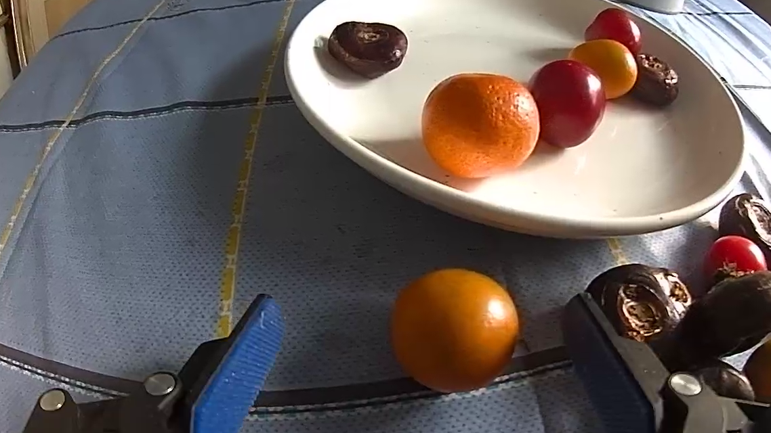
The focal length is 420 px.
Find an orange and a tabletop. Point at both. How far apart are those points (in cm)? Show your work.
Orange: at (454, 330), depth ~ 10.6 cm
Tabletop: at (110, 187), depth ~ 17.4 cm
Gap in the image plane ~ 17.6 cm
Depth gap = 17.4 - 10.6 = 6.8 cm
Total distance = sqrt(gap in the image plane**2 + depth gap**2) = sqrt(17.6**2 + 6.8**2) = 18.9 cm
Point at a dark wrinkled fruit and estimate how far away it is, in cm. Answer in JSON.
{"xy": [639, 302], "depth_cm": 12.5}
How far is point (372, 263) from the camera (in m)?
0.156
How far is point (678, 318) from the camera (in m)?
0.118
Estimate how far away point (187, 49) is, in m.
0.270
